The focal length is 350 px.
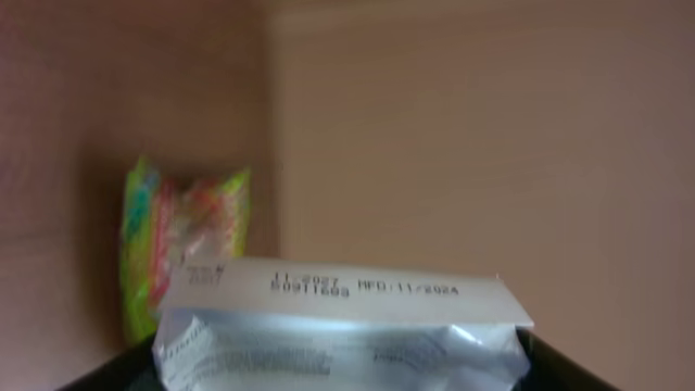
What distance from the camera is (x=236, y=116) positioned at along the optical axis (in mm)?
417

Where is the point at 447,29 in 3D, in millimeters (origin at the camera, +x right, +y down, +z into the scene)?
(127, -202, 430)

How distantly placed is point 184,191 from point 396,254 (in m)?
0.301

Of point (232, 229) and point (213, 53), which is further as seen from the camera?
point (213, 53)

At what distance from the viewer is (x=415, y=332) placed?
7.1 centimetres

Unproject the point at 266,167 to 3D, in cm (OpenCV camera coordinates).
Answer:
(-10.7, -3.6, 48.8)

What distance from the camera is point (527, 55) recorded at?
1.368 ft

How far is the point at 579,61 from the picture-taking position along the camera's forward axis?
407 mm

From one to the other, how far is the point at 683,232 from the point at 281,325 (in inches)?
21.04

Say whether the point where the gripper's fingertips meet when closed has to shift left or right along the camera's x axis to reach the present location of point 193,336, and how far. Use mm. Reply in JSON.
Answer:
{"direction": "left", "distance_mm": 29}

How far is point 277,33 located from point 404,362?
49.5 centimetres

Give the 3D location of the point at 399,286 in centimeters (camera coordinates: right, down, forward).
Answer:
(1.2, 2.1, 7.9)

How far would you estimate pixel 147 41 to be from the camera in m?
0.290

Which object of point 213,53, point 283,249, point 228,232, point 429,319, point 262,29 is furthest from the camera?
point 283,249

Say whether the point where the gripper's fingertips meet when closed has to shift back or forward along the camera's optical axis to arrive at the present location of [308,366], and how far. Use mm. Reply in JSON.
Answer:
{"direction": "back", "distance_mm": 20}

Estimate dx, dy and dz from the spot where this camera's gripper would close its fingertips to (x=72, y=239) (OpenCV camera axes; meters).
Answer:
(-0.183, -0.004, 0.140)

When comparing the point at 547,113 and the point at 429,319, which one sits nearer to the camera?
the point at 429,319

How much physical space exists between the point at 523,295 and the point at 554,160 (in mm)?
181

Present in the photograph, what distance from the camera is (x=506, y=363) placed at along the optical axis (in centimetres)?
7.2

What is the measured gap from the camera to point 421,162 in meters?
0.458

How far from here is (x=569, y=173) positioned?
0.428 m

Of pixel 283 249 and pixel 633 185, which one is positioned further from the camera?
pixel 283 249

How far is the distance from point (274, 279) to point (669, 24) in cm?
52.1

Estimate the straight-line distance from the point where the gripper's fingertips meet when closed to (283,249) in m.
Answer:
0.451

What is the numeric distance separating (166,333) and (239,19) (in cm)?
43.0

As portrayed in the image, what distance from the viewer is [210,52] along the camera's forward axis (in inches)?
14.42

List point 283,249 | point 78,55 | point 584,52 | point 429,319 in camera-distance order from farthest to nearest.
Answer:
point 283,249, point 584,52, point 78,55, point 429,319
